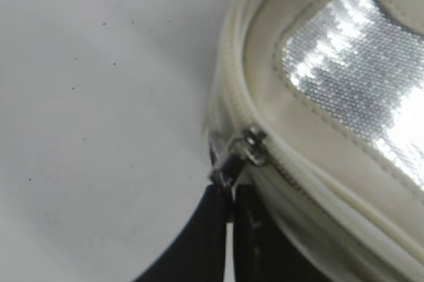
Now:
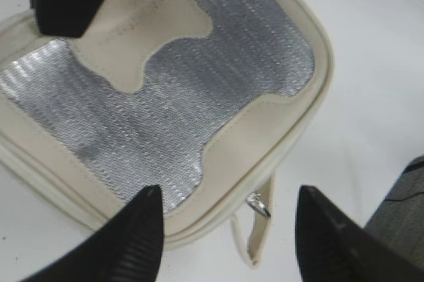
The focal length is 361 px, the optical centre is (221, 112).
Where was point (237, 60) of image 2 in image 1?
out of view
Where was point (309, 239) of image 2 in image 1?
on the gripper
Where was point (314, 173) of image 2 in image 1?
out of view
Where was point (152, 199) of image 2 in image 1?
on the gripper
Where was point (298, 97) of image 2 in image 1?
out of view
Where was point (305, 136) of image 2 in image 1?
out of view
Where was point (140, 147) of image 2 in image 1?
out of view
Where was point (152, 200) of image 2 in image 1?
on the gripper
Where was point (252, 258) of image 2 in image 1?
out of view
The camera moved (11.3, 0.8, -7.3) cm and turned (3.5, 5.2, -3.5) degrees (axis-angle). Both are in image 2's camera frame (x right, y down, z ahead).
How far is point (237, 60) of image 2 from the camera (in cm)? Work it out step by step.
Same point in image 1: out of view, so can't triangulate
Depth ≈ 20.2 cm
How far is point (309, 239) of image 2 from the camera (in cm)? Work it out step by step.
Same point in image 1: it moves with the camera, so can't triangulate
Depth ≈ 10.3 cm
